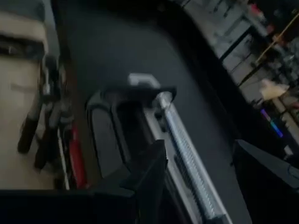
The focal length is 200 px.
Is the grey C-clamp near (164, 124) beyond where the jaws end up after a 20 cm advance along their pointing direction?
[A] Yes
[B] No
B
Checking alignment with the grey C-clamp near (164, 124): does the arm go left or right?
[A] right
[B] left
B
